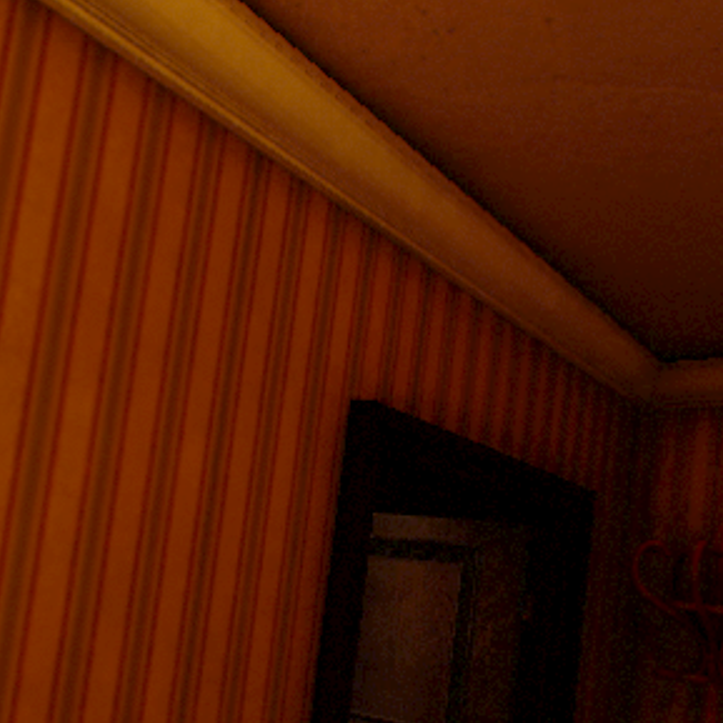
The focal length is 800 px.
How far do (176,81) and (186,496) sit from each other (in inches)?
37.2

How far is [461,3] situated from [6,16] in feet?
3.16

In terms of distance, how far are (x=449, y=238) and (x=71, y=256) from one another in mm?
1399

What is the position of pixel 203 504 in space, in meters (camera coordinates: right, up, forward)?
(-0.39, -0.36, 1.92)

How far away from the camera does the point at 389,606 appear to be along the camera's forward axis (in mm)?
3604

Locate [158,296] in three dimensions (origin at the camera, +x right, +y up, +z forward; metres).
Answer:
(-0.47, 0.13, 1.89)

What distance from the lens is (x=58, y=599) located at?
1590 millimetres

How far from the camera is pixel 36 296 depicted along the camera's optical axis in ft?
5.40

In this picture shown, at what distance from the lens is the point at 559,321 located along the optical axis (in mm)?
3410

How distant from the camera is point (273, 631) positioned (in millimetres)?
2062

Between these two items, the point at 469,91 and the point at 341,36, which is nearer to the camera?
the point at 341,36

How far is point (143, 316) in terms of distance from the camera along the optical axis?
6.06ft

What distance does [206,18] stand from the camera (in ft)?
6.47

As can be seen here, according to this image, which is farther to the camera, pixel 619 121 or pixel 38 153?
pixel 619 121

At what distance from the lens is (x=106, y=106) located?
6.02ft

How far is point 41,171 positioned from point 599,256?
2.08 metres

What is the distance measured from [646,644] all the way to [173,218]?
3.16 meters

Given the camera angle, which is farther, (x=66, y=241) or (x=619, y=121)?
(x=619, y=121)

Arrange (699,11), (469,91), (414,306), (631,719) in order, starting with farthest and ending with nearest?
(631,719) → (414,306) → (469,91) → (699,11)

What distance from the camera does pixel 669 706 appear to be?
3682mm

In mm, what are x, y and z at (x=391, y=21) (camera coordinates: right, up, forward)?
(62, 762, 2048)

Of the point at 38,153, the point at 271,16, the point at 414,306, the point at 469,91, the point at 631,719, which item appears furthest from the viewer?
the point at 631,719

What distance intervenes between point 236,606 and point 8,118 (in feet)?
3.92
